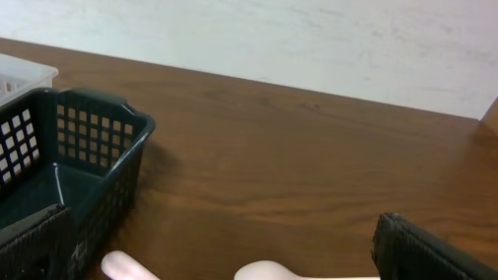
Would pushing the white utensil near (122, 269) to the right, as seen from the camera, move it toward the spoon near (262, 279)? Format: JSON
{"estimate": "yes"}

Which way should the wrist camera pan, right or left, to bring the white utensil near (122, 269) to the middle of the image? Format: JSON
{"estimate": "left"}

